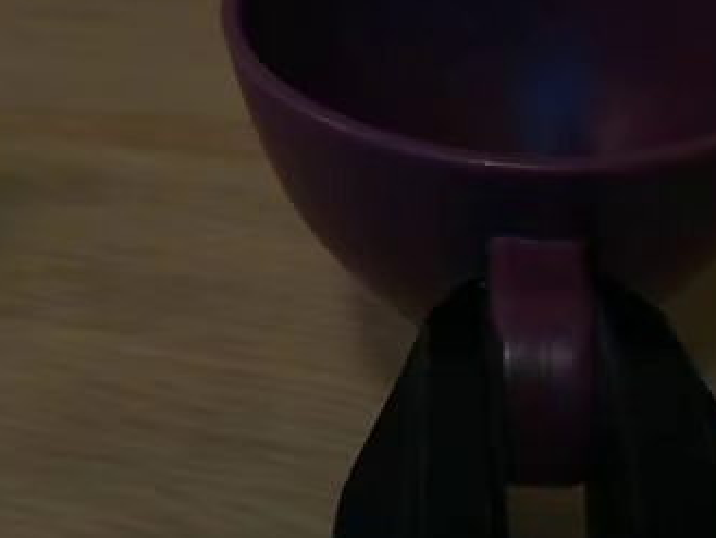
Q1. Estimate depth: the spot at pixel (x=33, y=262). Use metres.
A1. 0.221 m

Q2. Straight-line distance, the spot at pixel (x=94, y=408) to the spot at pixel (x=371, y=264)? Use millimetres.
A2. 85 mm

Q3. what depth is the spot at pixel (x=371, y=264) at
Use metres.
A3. 0.130 m

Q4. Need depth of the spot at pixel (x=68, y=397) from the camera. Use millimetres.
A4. 190 mm

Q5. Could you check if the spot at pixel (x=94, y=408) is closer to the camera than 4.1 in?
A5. no

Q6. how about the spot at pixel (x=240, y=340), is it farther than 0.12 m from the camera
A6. yes

